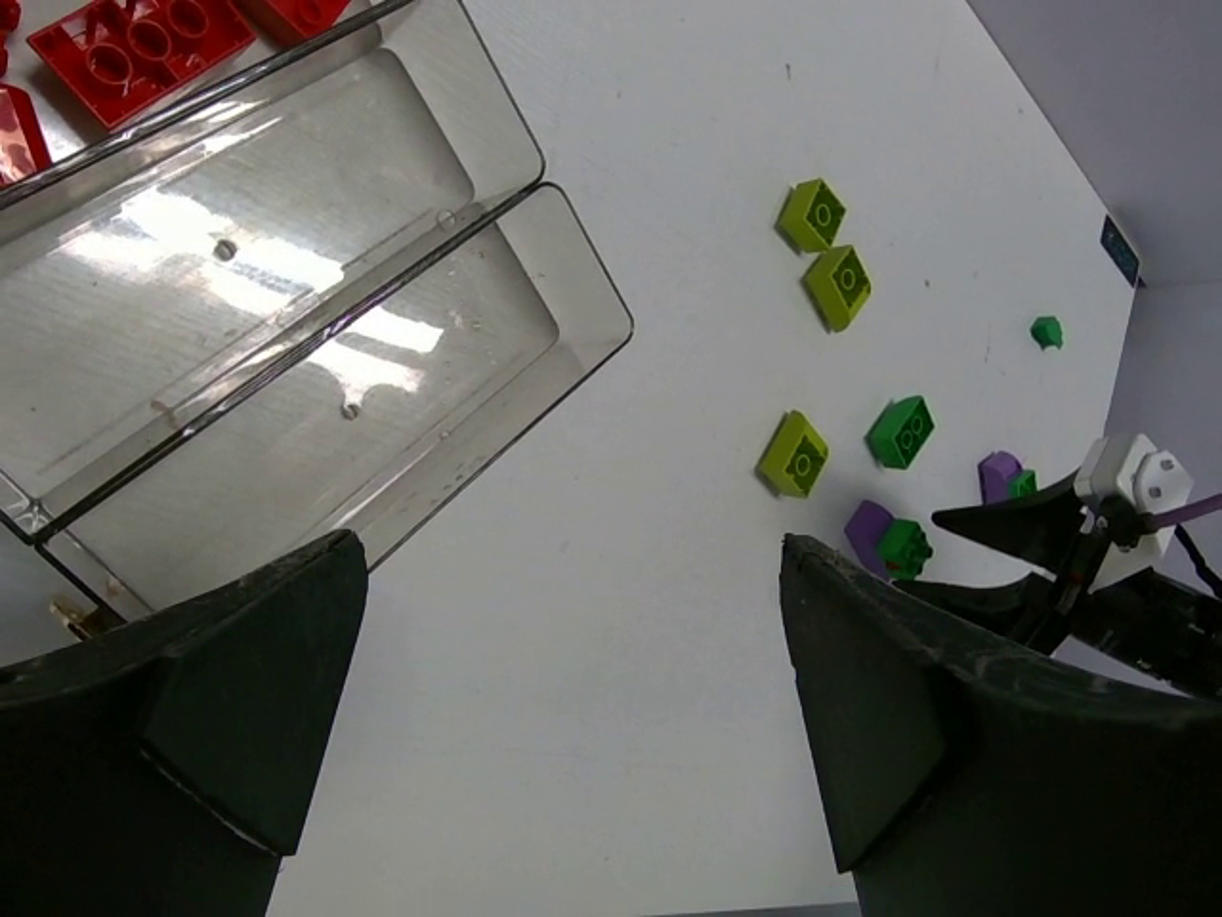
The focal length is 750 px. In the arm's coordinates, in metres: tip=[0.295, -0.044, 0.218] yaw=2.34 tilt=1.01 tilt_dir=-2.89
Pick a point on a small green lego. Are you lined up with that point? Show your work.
Small green lego: at (795, 457)
Going straight down, the gripper lands at: (279, 482)
Offset right in the image ≈ 0.306 m
Offset up in the image ≈ 0.003 m
Image right, in the arm's axes = (cos(yaw), sin(yaw)) = (cos(2.34), sin(2.34)) = (-0.696, 0.718)
Image up, in the arm's axes = (-sin(yaw), cos(yaw)) = (-0.718, -0.696)
Move = offset right · image right + offset up · image up = 0.306 · (-0.696, 0.718) + 0.003 · (-0.718, -0.696) = (-0.215, 0.218) m
New position = tip + move = (0.295, -0.044) + (-0.215, 0.218) = (0.080, 0.174) m
Distance to move = √((-0.215)² + 0.218²) = 0.306 m
Lined up (within 0.02 m)? 0.306 ≥ 0.02, so no
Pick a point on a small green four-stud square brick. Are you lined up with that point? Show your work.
Small green four-stud square brick: at (905, 553)
Going straight down, the gripper lands at: (279, 482)
Offset right in the image ≈ 0.404 m
Offset up in the image ≈ -0.067 m
Image right, in the arm's axes = (cos(yaw), sin(yaw)) = (cos(2.34), sin(2.34)) = (-0.696, 0.718)
Image up, in the arm's axes = (-sin(yaw), cos(yaw)) = (-0.718, -0.696)
Move = offset right · image right + offset up · image up = 0.404 · (-0.696, 0.718) + (-0.067) · (-0.718, -0.696) = (-0.233, 0.337) m
New position = tip + move = (0.295, -0.044) + (-0.233, 0.337) = (0.062, 0.293) m
Distance to move = √((-0.233)² + 0.337²) = 0.410 m
Lined up (within 0.02 m)? 0.410 ≥ 0.02, so no
